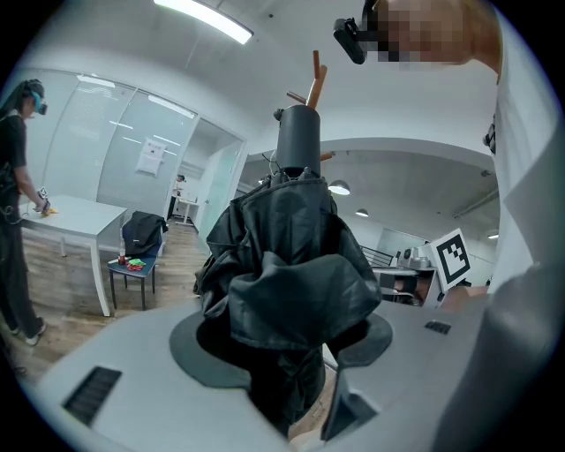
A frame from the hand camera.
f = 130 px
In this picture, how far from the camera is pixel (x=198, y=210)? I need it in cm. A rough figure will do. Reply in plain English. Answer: The range from the camera to pixel (x=198, y=210) is 386 centimeters.
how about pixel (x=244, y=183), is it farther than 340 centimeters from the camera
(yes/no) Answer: yes
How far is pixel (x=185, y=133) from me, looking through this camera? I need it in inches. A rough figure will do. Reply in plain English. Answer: Relative to the camera, pixel (x=185, y=133) sits at a depth of 62 inches.
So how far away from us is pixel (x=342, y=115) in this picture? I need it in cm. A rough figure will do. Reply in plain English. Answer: Measured from the camera, pixel (x=342, y=115) is 119 centimeters away.
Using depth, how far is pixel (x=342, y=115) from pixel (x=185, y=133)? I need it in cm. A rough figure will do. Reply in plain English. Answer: The Euclidean distance from pixel (x=342, y=115) to pixel (x=185, y=133) measures 223 centimeters.
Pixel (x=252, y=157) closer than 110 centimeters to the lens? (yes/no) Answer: no
